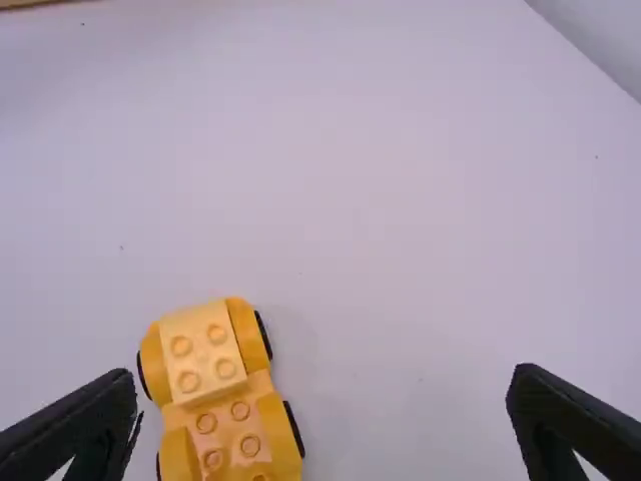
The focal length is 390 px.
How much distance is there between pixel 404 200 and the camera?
0.892 feet

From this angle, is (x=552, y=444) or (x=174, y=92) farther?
(x=174, y=92)

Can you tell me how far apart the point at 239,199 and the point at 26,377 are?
15.0 centimetres

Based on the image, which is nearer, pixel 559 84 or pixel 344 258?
pixel 344 258

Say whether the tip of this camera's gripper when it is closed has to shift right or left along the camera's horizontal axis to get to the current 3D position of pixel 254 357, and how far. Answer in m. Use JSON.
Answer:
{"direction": "left", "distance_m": 0.032}

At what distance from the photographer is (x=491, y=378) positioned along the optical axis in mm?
217

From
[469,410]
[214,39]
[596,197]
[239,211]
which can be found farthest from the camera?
[214,39]

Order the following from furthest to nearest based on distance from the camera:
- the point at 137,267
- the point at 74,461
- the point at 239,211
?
the point at 239,211 > the point at 137,267 > the point at 74,461

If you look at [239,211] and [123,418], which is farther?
[239,211]

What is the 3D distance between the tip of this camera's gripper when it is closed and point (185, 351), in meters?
0.099

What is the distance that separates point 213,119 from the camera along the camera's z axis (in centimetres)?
29.4

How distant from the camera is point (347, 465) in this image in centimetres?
19.1

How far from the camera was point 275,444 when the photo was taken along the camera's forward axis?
6.57 inches

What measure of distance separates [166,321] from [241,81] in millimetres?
215

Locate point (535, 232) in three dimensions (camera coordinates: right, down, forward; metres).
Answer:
(0.147, -0.008, 0.268)

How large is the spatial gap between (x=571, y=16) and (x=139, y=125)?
43.5cm

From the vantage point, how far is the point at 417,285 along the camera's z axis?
0.241 metres

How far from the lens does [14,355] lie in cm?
20.3

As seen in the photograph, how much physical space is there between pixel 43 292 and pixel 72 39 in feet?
0.757

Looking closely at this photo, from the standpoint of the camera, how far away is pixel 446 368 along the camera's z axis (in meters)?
0.218

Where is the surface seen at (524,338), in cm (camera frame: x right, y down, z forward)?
(12.0, 5.5, 23.0)

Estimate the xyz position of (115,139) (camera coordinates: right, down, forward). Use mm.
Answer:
(-146, -75, 277)

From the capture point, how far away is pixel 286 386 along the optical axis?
20.6 cm

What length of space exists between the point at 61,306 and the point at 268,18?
0.982ft

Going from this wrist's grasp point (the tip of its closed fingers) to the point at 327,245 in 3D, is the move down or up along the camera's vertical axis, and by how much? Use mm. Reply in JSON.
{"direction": "up", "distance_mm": 35}

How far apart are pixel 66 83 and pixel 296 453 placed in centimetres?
31.3

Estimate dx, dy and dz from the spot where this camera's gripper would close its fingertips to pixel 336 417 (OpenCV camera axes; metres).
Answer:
(0.007, 0.054, 0.106)
